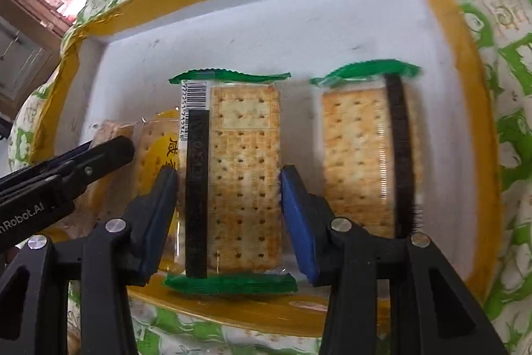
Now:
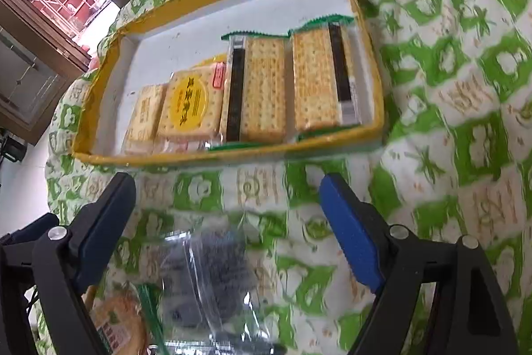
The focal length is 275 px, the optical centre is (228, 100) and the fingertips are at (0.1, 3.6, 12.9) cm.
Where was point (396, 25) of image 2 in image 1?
[496, 86]
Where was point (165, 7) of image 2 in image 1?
[136, 3]
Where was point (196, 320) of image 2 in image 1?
out of view
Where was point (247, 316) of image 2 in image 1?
out of view
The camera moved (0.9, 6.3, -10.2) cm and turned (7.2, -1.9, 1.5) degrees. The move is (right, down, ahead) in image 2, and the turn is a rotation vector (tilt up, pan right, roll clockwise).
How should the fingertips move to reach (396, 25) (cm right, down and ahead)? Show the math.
Match in image 1: (496, 86)
Lens distortion: too large to triangulate
Estimated depth ≈ 19.2 cm
Right of the camera ≈ 14.0 cm
Down from the camera ≈ -6.2 cm
Offset = (right, down, depth) - fingertips = (14.0, -6.2, 19.2) - (0.1, 3.6, 12.9) = (13.9, -9.8, 6.3) cm
Is that point where the fingertips would close? no
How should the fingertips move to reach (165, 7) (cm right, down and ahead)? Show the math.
Match in image 1: (136, 3)
Lens distortion: significant, but it mostly cancels in the depth
Without the rotation = (136, 3) rotated by (-7.2, 1.9, -1.5) degrees = (147, 43)
Parallax in y = 43 - 7 = 36 px
Pixels from centre = 43 - 100 = -57 px
Depth = (focal length * move down - pixels from centre * move ahead) / parallax = (275 * 6.3 - (-57) * (-10.2)) / 36 = (1732.5 - 581.4) / 36 = 1151.1 / 36 = 32.0 cm
Right of the camera ≈ -7.8 cm
Down from the camera ≈ -11.4 cm
Offset = (right, down, depth) - fingertips = (-7.8, -11.4, 32.0) - (0.1, 3.6, 12.9) = (-7.9, -15.0, 19.1) cm
Is that point where the fingertips would close? no
